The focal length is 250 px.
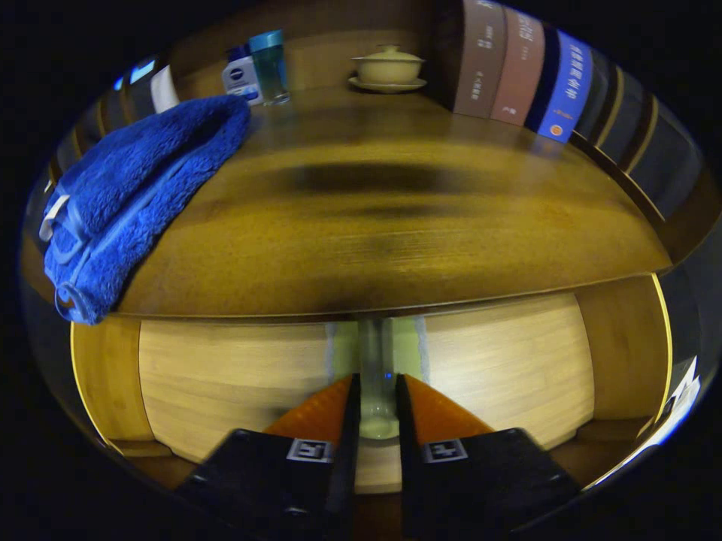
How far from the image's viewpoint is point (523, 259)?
0.285ft

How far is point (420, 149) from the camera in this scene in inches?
5.13

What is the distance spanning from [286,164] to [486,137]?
14.5 centimetres

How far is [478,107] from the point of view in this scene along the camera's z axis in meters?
0.151

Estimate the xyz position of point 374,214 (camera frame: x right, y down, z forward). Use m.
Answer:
(0.006, -0.028, 0.104)

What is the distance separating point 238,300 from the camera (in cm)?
8.6

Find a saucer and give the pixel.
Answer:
(387,87)

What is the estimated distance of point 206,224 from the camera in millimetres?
110

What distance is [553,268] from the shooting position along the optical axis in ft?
0.271

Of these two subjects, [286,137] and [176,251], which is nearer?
[176,251]

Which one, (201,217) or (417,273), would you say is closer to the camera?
(417,273)

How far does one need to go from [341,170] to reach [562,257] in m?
0.122

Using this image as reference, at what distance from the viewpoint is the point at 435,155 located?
4.97 inches

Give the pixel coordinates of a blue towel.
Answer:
(135,188)

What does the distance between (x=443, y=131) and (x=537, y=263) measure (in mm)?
129

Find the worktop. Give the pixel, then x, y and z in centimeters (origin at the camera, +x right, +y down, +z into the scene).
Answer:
[383,225], at (0.9, -2.1, 10.1)

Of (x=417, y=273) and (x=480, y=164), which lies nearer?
(x=417, y=273)

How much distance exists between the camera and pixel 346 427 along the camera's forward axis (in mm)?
78

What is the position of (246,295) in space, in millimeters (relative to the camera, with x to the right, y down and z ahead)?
(-44, 11, 87)

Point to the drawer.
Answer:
[495, 361]

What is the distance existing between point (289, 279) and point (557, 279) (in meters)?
0.110
